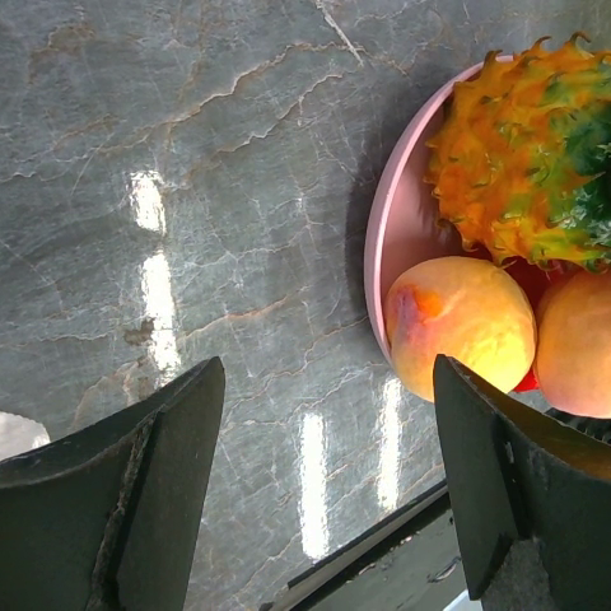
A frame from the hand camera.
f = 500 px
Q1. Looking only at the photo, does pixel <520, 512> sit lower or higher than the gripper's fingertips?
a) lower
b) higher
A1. a

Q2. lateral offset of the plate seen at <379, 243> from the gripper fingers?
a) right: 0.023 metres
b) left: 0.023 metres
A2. a

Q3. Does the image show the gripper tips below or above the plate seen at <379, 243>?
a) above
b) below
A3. b

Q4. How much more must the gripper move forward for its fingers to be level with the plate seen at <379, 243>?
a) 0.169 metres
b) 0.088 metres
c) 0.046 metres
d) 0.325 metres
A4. b

